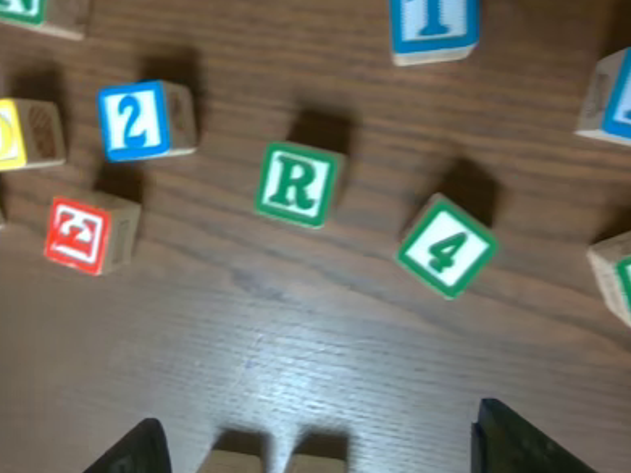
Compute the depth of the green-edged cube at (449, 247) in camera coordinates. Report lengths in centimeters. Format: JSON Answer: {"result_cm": 20.5}
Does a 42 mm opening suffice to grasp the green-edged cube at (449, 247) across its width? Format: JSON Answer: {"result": true}
